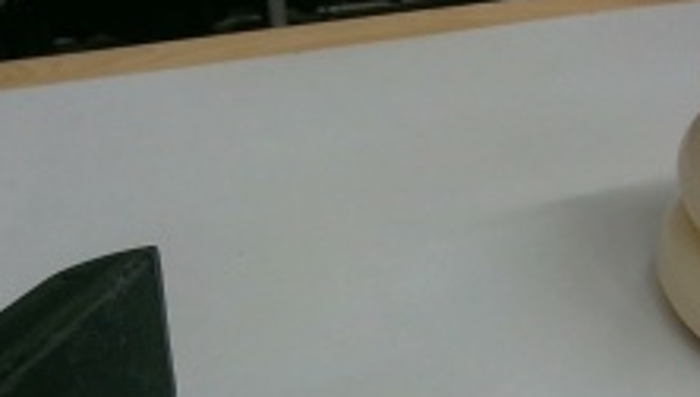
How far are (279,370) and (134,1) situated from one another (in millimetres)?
1811

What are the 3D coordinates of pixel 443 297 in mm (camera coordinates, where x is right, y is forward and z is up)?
(33, 234, -34)

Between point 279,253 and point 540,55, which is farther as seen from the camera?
point 540,55

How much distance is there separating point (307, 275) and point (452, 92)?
15.8 cm

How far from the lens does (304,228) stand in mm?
272

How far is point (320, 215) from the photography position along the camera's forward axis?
0.916 ft

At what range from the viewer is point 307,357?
0.216m

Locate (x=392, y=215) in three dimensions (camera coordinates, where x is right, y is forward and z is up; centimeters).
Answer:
(1.8, 27.6, -0.7)

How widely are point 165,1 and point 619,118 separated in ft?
5.550

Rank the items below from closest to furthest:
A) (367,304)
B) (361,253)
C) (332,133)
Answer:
(367,304) → (361,253) → (332,133)

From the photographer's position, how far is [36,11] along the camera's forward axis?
5.773 feet

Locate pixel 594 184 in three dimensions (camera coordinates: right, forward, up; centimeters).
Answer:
(10.5, 28.5, 0.6)

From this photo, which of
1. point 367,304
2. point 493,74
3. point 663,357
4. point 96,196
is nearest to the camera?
point 663,357

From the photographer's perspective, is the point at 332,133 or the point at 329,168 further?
the point at 332,133

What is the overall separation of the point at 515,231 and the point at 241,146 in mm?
138

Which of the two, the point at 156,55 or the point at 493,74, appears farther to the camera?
the point at 156,55

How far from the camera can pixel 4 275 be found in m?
0.262

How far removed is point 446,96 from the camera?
36.2 centimetres

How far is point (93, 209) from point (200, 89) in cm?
11.1

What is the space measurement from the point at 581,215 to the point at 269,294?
0.126m

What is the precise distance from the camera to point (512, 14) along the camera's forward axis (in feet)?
1.685

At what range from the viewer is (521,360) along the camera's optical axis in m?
0.206

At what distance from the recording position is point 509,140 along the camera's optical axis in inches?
12.56
